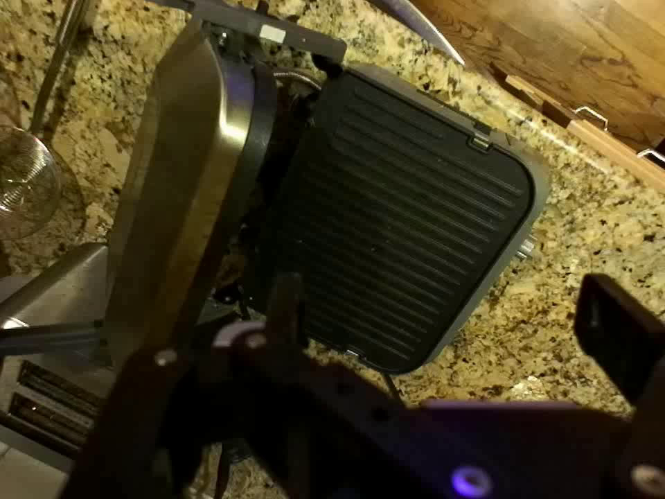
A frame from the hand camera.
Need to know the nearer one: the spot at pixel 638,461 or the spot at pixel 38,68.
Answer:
That would be the spot at pixel 638,461.
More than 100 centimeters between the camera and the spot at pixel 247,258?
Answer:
No
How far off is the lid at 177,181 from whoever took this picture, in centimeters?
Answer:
It's roughly 33.3 centimeters from the lens.
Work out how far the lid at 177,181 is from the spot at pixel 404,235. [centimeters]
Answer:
25.8 centimeters
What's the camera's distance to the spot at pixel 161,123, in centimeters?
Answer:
Roughly 36.3 centimeters from the viewpoint.
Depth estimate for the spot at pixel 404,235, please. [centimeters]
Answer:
Looks like 52.1 centimeters.
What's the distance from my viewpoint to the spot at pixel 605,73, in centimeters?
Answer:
Looks like 134.1 centimeters.
